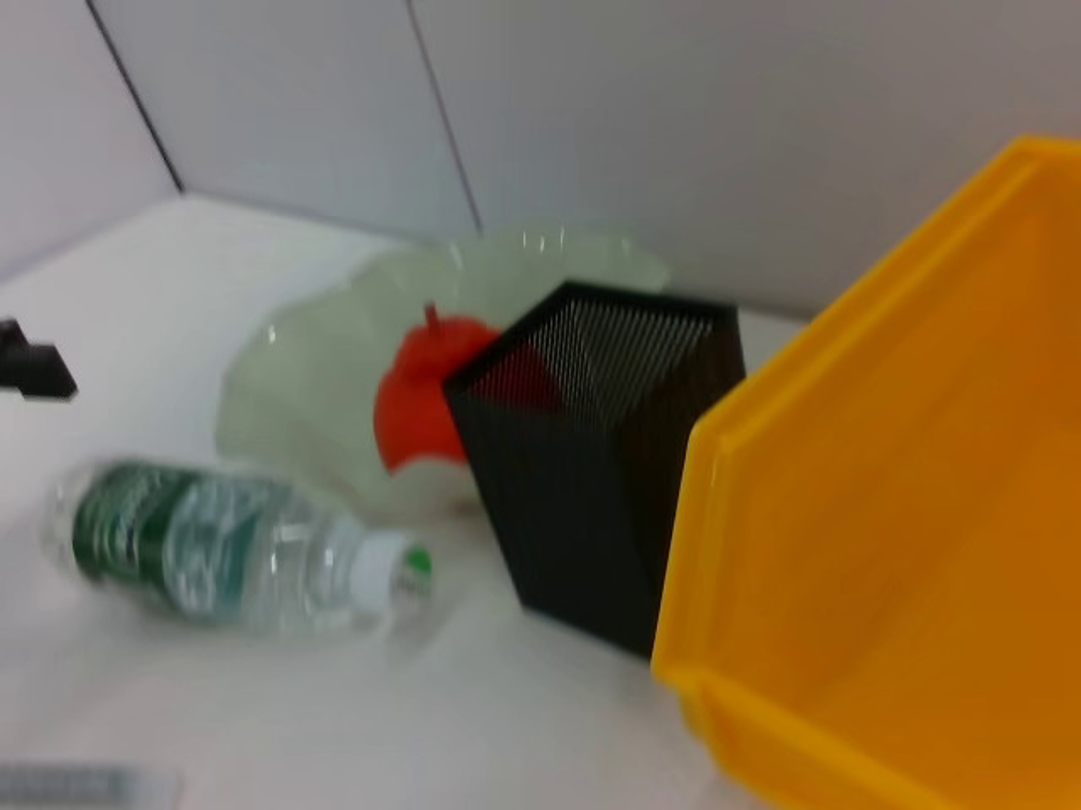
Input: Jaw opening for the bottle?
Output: 60 millimeters
